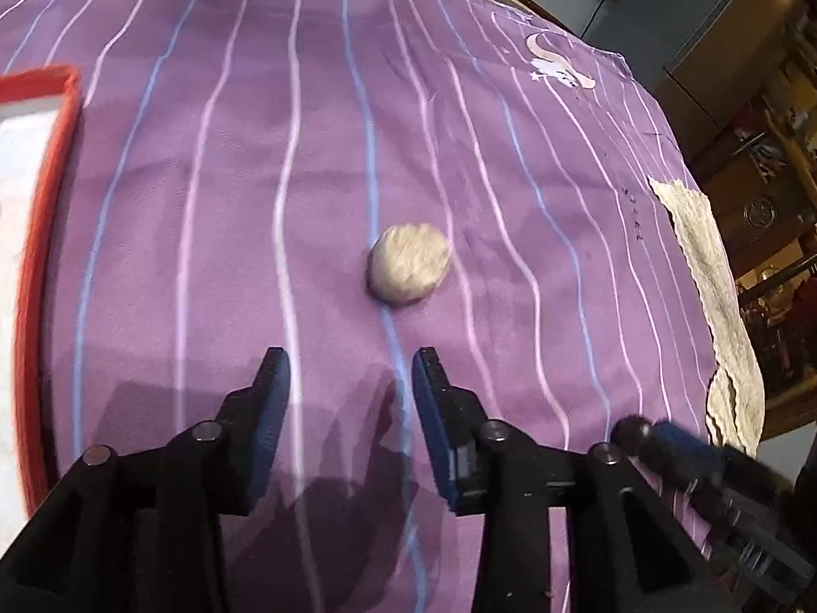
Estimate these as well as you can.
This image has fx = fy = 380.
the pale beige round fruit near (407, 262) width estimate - 3.4 centimeters
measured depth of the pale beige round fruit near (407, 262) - 15.0 centimeters
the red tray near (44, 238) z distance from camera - 11.9 centimeters
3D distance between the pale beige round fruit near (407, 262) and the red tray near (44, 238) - 15.2 centimeters
